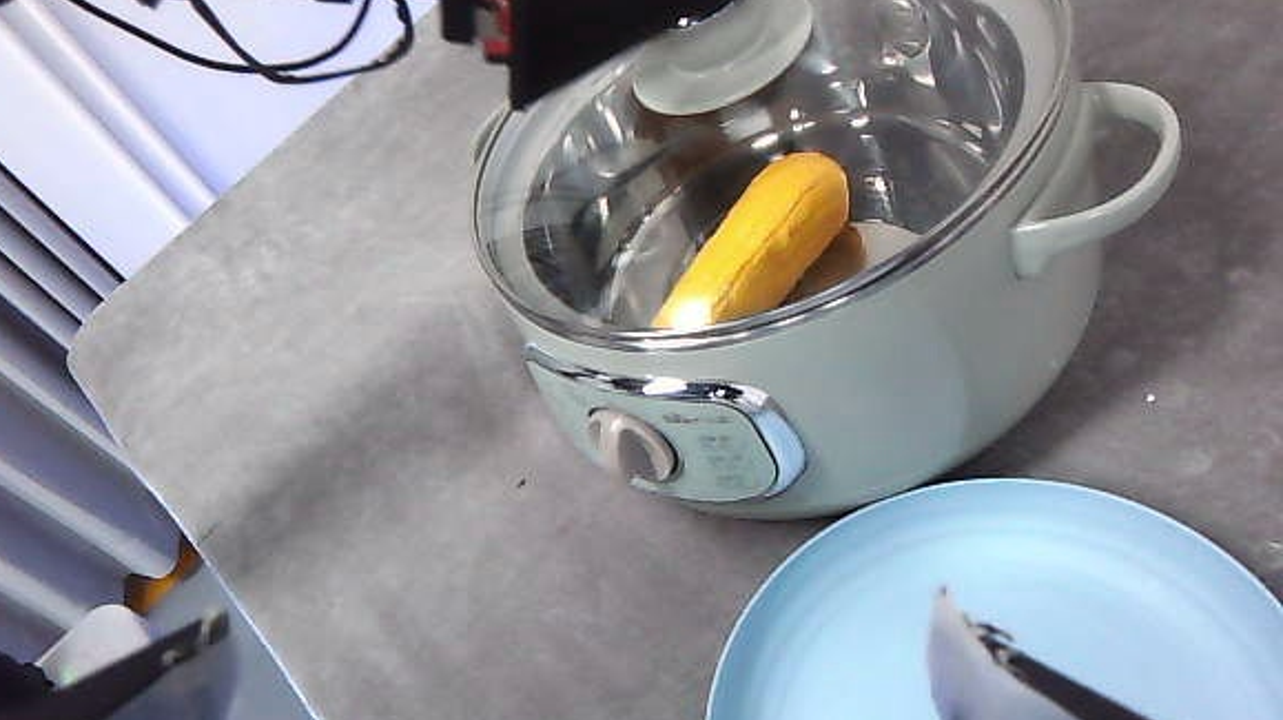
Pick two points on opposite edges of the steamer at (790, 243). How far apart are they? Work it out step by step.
True size ≈ 22.7 cm
Opposite edges: (553, 413), (1071, 43)
Size in the image = √((1071 − 553)² + (413 − 43)²) = 637 px
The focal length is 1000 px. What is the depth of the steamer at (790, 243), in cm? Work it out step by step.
Depth = focal length × true size ÷ size in the image = 1000 × 22.7 ÷ 637 = 35.6 cm
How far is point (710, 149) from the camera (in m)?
0.49
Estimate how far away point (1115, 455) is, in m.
0.40
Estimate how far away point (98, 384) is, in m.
0.74
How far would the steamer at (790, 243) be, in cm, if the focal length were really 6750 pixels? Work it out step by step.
Depth = focal length × true size ÷ size in the image = 6750 × 22.7 ÷ 637 = 240.5 cm
